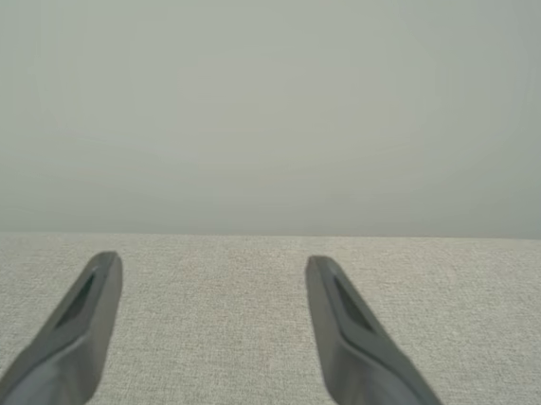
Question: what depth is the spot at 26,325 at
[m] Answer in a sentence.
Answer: From the lens, the spot at 26,325 is about 0.326 m away.

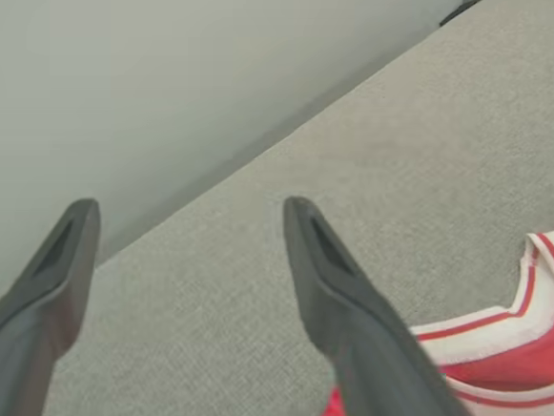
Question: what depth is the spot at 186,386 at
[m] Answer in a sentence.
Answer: From the lens, the spot at 186,386 is about 0.285 m away.

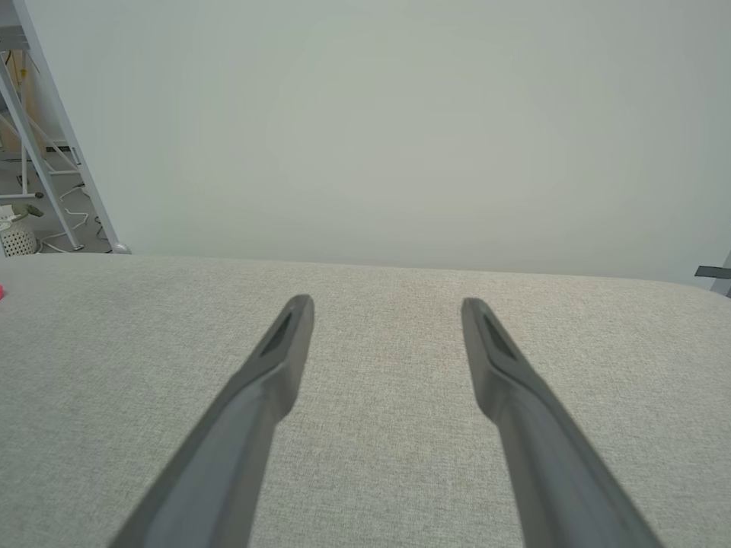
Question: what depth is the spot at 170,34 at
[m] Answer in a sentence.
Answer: From the lens, the spot at 170,34 is about 0.576 m away.

